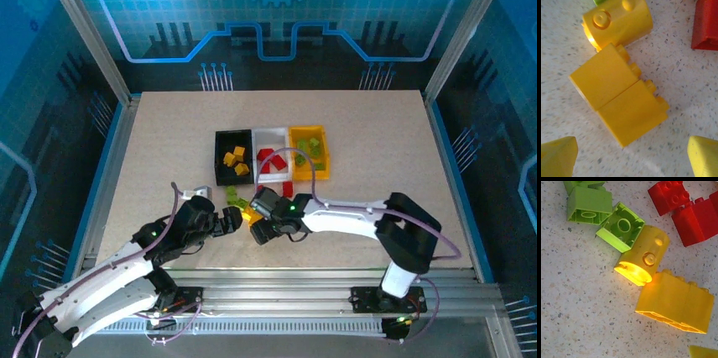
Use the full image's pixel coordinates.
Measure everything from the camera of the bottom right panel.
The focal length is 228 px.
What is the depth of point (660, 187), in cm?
23.0
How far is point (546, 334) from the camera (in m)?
0.18
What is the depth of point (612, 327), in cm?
20.7
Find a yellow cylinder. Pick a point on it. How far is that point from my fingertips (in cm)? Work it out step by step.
Where the fingertips would meet: pixel (627, 348), depth ≈ 9.3 cm
Yellow cylinder: pixel (642, 257), depth ≈ 19.8 cm
Forward = object depth - fingertip depth = 19.8 - 9.3 = 10.5 cm
Right of the fingertips ≈ 1.4 cm
Down from the fingertips ≈ -4.1 cm
Straight-line distance = √(forward² + right² + down²) = √(10.5² + 1.4² + (-4.1)²) = 11.4 cm
